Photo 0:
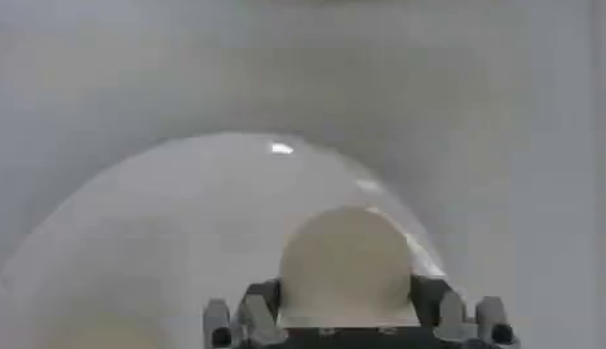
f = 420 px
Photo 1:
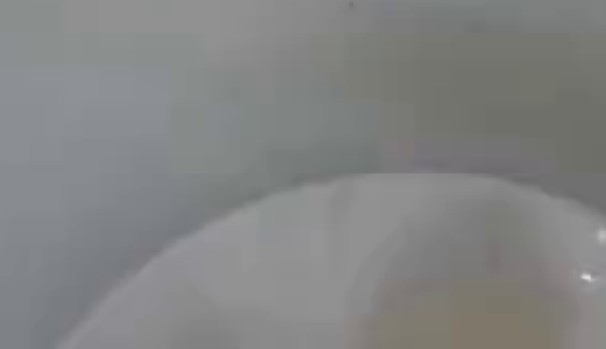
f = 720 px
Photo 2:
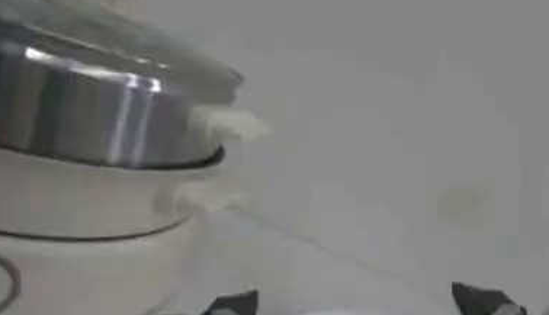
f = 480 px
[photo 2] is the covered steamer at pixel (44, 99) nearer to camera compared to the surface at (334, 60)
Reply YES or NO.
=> YES
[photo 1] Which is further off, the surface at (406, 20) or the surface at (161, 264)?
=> The surface at (406, 20) is further away.
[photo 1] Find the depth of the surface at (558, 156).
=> The surface at (558, 156) sits about 277 millimeters away.
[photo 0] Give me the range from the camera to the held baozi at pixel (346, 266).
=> Estimated at 189 millimeters.
